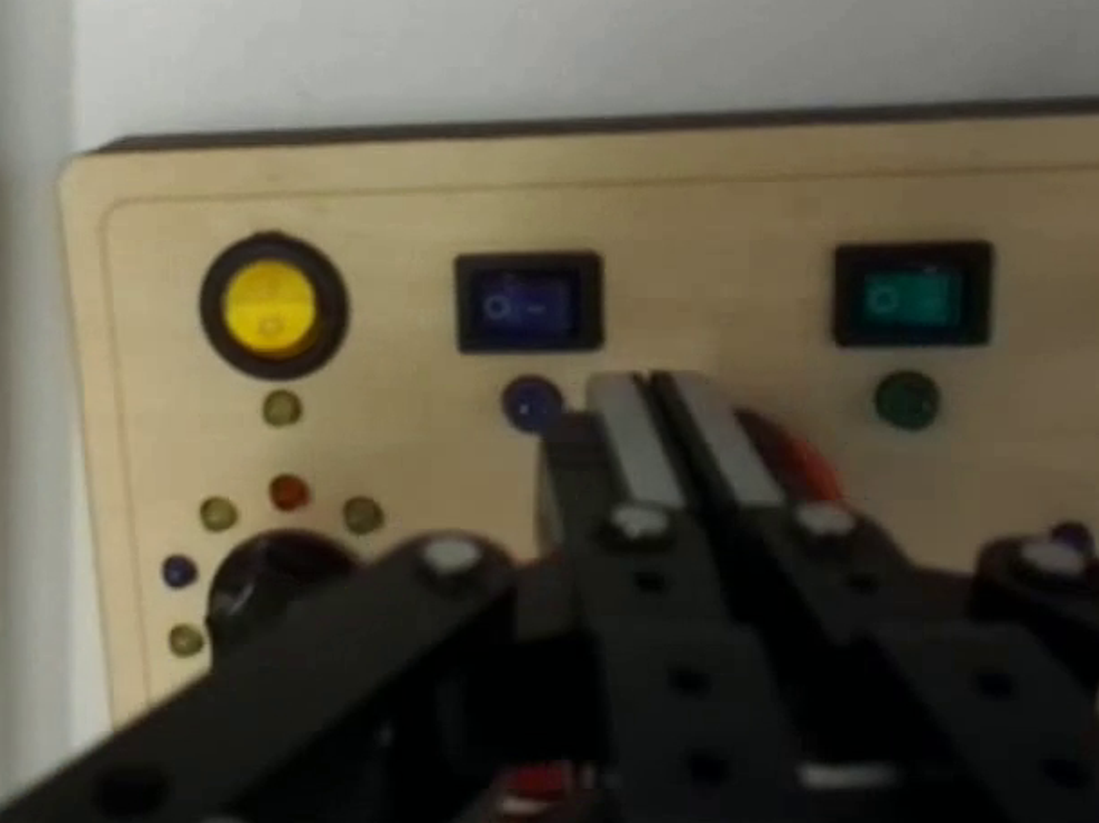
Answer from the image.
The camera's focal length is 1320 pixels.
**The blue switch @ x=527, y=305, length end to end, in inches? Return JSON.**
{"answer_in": 0.8}

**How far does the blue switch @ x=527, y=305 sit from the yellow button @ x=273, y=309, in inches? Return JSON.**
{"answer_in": 1.5}

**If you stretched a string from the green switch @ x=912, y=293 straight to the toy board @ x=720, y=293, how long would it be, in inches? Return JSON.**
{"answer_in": 1.0}

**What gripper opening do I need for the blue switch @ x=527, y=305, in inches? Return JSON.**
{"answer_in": 0.6}

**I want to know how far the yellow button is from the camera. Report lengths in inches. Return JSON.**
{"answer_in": 7.7}

